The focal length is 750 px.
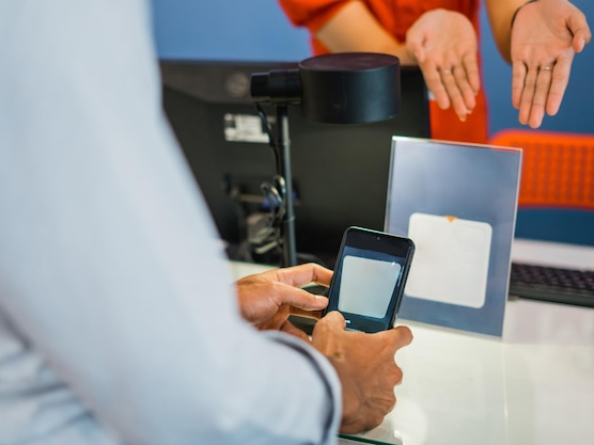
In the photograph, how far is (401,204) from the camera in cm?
118

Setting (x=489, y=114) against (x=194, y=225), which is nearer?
(x=194, y=225)

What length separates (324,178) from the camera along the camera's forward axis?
1325mm

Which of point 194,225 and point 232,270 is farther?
point 232,270

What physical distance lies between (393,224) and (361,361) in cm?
36

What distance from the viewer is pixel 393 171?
1.19m

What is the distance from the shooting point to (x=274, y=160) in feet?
4.48

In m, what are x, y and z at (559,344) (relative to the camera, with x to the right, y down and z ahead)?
(0.39, 0.18, 1.13)

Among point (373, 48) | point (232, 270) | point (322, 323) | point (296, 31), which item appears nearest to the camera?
point (322, 323)

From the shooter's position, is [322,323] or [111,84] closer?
[111,84]

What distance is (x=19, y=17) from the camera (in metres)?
0.53

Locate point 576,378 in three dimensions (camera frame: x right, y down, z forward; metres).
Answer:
(0.38, 0.21, 1.04)

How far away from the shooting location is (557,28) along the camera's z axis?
121 centimetres

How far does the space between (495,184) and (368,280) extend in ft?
0.84

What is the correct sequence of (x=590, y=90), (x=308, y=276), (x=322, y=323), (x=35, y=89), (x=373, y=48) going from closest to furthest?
(x=35, y=89), (x=322, y=323), (x=308, y=276), (x=373, y=48), (x=590, y=90)

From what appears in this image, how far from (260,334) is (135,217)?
210 mm

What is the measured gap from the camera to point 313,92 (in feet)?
3.62

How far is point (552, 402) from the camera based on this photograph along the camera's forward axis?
98 centimetres

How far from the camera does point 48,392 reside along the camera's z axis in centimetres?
70

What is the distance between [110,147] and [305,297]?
53cm

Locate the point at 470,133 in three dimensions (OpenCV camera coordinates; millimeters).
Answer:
(373, -191, 1621)

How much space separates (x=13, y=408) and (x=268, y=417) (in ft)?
0.80

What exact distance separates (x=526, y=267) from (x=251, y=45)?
5.31 ft
